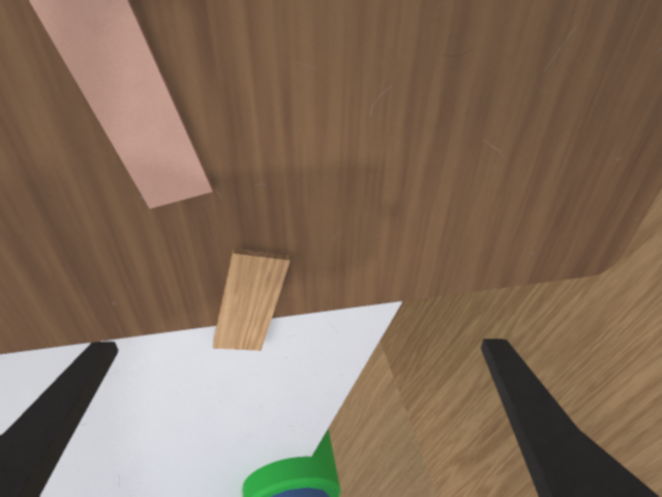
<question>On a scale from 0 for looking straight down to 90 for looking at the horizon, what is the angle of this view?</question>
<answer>about 39 degrees</answer>
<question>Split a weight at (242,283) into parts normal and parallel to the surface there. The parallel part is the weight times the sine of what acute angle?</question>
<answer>about 0 degrees</answer>
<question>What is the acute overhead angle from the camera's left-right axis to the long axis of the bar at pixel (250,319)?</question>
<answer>about 72 degrees</answer>
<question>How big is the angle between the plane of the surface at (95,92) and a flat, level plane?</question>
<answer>about 0 degrees</answer>
